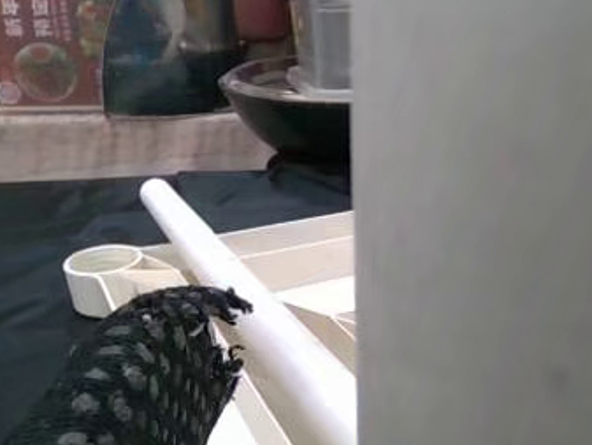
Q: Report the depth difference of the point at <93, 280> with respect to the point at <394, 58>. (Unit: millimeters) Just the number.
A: 475
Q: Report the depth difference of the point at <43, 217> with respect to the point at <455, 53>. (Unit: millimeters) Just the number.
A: 685
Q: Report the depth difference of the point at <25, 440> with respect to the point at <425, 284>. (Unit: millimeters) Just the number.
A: 20
